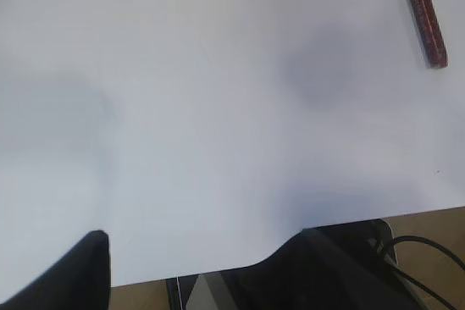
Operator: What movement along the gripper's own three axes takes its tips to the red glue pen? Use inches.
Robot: 7.5 in right, then 2.1 in up, then 10.9 in forward.
